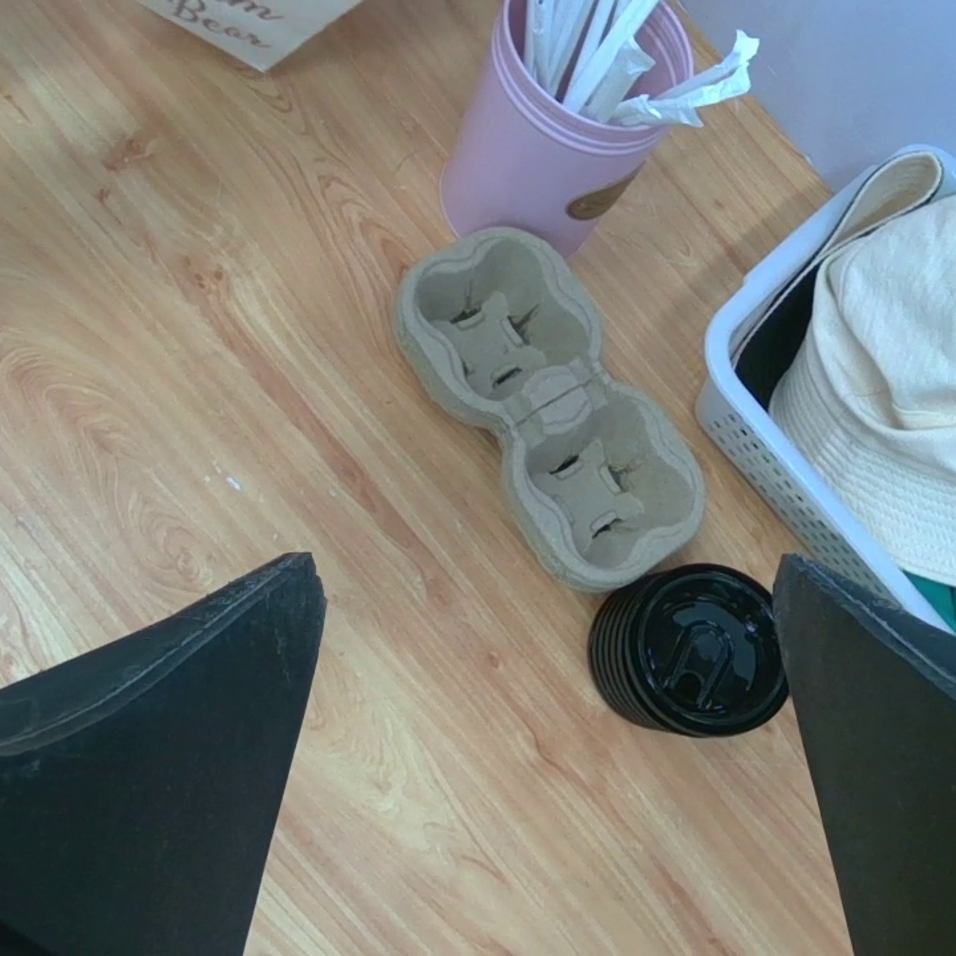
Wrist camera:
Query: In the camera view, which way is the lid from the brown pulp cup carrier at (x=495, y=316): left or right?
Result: right
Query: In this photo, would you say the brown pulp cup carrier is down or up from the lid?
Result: up
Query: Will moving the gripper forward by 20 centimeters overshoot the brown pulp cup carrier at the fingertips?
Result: no
